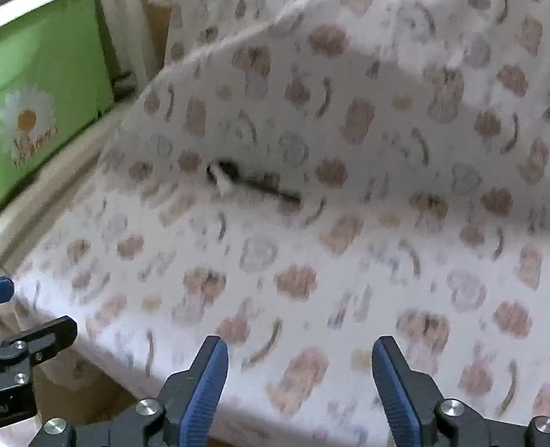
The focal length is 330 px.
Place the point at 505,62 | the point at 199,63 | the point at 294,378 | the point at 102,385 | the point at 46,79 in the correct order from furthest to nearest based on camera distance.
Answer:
the point at 102,385 > the point at 46,79 > the point at 199,63 > the point at 505,62 > the point at 294,378

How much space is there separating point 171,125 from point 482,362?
36.9 centimetres

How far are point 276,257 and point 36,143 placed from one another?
0.449m

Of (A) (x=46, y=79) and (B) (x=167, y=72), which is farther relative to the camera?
(A) (x=46, y=79)

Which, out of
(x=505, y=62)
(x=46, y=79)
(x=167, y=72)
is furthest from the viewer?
(x=46, y=79)

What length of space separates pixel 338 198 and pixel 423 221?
0.083 m

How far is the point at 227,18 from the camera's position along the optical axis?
392mm

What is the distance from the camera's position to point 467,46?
226 mm

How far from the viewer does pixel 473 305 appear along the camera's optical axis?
205mm

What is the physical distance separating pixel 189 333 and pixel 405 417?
0.618 ft

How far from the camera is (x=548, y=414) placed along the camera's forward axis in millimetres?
132

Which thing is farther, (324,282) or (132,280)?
(132,280)

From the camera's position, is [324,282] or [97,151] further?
[97,151]

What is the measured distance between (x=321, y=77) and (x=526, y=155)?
194mm

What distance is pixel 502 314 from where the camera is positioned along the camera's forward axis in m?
0.195

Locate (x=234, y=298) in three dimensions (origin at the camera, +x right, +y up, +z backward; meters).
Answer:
(-0.031, -0.056, -0.244)

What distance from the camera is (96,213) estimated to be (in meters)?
0.358

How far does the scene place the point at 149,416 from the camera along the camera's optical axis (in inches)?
2.67

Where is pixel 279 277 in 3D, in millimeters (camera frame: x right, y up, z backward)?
(3, -42, -252)

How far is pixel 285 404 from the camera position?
179 millimetres

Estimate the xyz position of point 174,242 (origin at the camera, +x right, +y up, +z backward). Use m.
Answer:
(-0.094, -0.017, -0.300)

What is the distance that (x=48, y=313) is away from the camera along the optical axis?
258mm

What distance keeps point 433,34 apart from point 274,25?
0.138 meters
